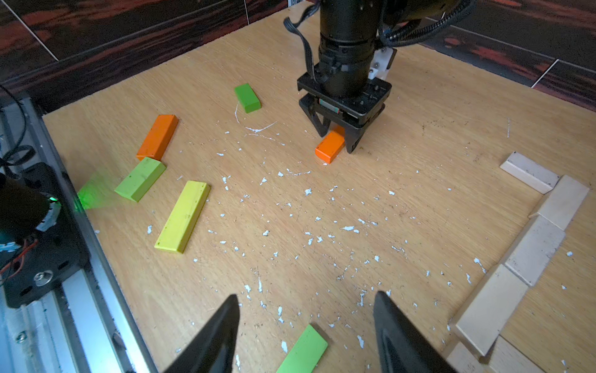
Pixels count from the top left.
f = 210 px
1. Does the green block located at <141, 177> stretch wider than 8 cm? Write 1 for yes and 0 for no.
0
